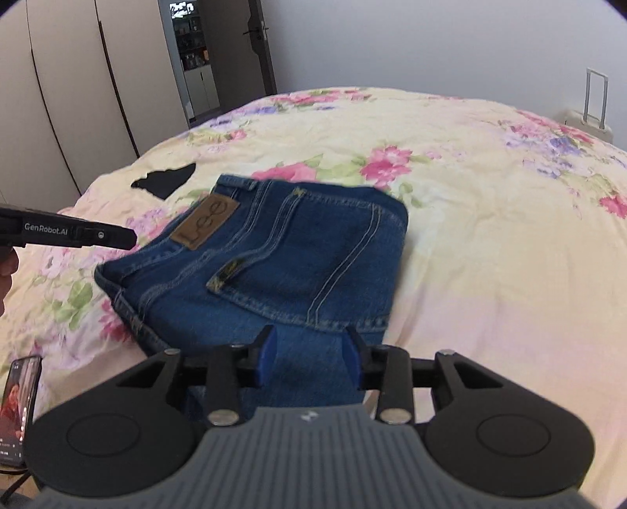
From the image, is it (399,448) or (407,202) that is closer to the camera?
(399,448)

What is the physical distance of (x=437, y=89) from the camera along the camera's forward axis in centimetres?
164.1

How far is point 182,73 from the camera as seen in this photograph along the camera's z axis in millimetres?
3478

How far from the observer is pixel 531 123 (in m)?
0.574

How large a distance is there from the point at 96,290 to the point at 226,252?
0.685 ft

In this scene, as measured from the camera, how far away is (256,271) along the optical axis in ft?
0.787

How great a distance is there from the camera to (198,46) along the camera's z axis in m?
3.384

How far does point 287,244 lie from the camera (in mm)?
261

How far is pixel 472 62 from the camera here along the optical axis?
1368 millimetres

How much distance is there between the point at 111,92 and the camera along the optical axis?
1.193 metres

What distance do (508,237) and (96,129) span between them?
6.138ft

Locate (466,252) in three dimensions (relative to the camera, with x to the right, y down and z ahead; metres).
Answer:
(0.163, -0.011, 0.273)

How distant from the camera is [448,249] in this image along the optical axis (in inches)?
11.07

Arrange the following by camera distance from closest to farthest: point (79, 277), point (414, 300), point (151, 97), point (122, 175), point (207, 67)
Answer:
point (414, 300)
point (79, 277)
point (122, 175)
point (151, 97)
point (207, 67)

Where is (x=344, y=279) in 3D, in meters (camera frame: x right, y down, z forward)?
(0.028, 0.013, 0.235)

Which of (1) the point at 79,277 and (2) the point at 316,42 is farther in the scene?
(2) the point at 316,42

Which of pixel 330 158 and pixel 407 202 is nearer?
pixel 407 202

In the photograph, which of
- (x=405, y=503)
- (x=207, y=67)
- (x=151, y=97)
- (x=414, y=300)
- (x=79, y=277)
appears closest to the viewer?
(x=405, y=503)

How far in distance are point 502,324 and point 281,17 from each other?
271.1cm

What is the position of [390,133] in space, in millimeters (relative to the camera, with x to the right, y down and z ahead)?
(162, -262, 535)

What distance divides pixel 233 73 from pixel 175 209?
2.508 metres

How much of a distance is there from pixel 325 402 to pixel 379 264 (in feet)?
0.399

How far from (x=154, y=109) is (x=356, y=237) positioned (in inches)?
73.15
